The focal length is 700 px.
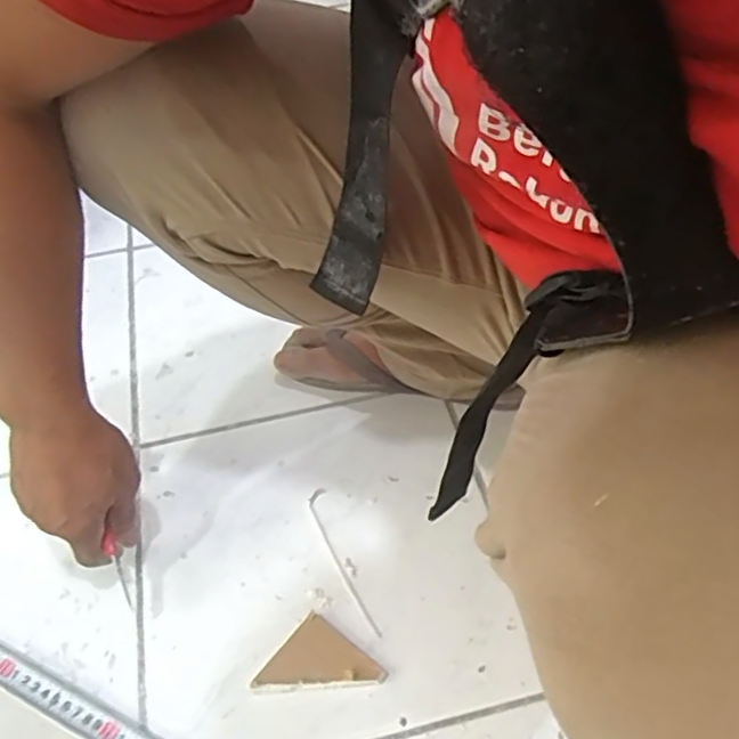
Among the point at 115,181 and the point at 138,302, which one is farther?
the point at 138,302

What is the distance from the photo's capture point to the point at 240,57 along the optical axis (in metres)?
0.36

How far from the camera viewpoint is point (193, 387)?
69.6 centimetres

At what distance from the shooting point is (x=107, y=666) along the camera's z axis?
1.722 ft

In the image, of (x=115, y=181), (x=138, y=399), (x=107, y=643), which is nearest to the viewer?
(x=115, y=181)

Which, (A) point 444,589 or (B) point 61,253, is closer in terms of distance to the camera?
(B) point 61,253

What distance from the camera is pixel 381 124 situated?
1.049ft

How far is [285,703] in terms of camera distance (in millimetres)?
503

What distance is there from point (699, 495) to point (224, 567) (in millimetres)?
458

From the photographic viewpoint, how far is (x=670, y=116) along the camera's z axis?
8.06 inches

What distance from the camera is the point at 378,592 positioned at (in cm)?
55.5

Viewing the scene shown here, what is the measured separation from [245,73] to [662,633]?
32.1 centimetres

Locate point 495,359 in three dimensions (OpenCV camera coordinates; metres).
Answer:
(0.089, -0.007, 0.494)

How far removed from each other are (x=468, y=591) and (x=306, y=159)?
35.7 cm

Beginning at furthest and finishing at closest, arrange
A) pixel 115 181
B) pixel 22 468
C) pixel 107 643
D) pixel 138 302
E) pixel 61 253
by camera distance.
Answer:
1. pixel 138 302
2. pixel 107 643
3. pixel 22 468
4. pixel 61 253
5. pixel 115 181

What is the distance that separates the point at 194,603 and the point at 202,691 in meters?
0.07

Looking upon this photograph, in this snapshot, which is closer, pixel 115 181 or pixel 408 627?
pixel 115 181

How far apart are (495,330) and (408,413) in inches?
8.36

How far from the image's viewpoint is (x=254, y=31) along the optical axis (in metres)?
0.36

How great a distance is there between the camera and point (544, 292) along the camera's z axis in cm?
31.2

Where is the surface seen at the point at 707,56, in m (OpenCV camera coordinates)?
(0.099, -0.091, 0.204)

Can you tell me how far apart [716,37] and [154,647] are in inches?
20.64

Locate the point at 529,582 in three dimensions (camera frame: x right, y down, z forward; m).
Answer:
(0.047, 0.062, 0.203)
